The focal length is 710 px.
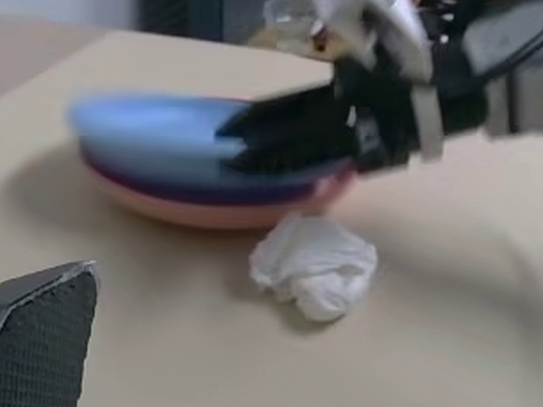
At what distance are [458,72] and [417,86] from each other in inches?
0.90

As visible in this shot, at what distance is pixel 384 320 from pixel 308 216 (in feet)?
0.233

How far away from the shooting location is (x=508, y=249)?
42.2cm

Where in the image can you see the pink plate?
(215,215)

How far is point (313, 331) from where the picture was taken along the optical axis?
1.137ft

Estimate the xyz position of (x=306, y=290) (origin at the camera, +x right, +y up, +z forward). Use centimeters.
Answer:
(1.7, -4.3, 34.7)

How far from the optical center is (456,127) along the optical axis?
36.5cm

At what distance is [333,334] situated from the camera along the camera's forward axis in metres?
0.345

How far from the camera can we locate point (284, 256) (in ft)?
1.187

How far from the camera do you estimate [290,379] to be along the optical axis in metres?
0.317

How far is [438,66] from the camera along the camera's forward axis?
0.357 meters

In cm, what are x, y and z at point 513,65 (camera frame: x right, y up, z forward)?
(11.9, 6.8, 34.4)

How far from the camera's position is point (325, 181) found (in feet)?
1.314
